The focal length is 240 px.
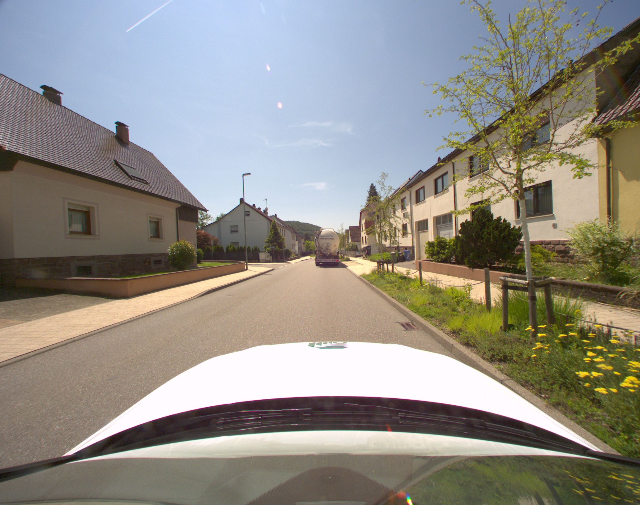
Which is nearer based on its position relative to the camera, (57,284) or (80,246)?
(57,284)

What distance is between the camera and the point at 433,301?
5901 millimetres

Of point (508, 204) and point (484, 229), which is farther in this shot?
point (508, 204)

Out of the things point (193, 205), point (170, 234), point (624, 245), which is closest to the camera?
point (624, 245)

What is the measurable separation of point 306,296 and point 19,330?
6567mm

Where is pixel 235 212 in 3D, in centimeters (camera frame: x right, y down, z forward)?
(-1592, -673, 4268)

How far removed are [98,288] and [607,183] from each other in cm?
1668

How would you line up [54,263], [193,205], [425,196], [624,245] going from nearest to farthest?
[624,245] → [54,263] → [193,205] → [425,196]

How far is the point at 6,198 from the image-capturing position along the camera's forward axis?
8154 mm

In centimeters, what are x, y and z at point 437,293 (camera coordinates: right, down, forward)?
(331, 123, 702)

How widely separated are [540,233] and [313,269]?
49.1ft

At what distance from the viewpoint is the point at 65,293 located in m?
7.93

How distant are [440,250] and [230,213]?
37721 mm

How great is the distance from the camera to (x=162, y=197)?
1479 cm

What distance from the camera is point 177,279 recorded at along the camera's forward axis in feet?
35.6

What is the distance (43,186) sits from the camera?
29.7 feet

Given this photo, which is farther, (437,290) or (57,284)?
(57,284)

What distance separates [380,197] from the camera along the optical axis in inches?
498

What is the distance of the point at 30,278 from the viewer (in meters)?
8.14

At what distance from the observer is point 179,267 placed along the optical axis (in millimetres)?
13570

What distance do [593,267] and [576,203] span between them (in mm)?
3563

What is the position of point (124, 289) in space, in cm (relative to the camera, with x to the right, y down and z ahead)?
(-676, 128, 810)

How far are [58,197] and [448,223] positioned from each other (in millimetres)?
21097
